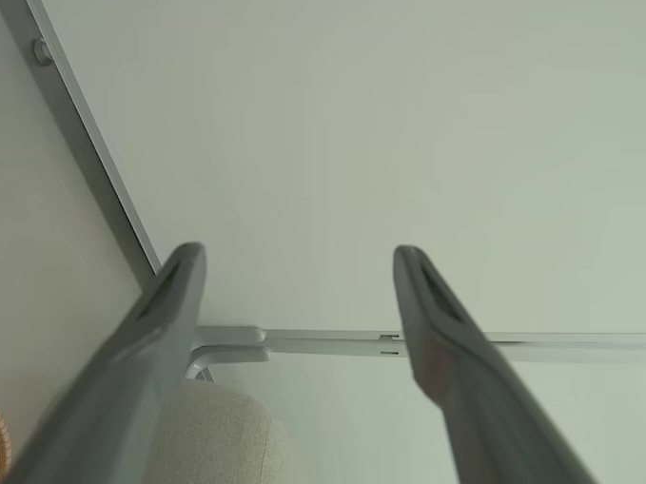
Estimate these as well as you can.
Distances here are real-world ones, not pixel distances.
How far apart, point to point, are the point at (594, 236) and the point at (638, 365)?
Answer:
35.3 cm
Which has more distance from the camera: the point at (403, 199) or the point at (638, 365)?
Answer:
The point at (638, 365)
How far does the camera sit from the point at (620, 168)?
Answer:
62.0 cm
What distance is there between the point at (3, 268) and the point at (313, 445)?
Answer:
90.6 cm
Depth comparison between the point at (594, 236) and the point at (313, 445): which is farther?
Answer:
The point at (313, 445)
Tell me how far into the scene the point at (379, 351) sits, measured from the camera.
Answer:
94.3 cm
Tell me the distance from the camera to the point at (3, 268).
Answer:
56.5 cm
